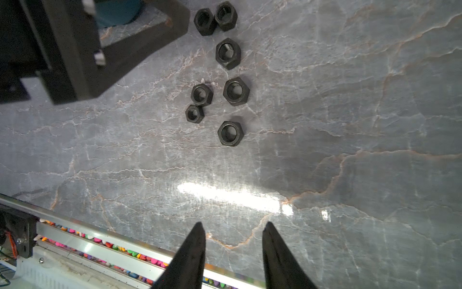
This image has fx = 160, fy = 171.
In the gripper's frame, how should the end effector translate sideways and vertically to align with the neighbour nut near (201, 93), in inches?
1.4 in to the left, 2.0 in up.
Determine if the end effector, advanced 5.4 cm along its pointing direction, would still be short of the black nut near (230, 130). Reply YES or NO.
YES.
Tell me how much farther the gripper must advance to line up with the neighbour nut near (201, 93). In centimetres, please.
Approx. 12.2 cm.
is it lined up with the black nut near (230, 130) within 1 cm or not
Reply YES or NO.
NO.
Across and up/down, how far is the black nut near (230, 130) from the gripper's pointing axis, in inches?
0.1 in to the left, 0.8 in up.
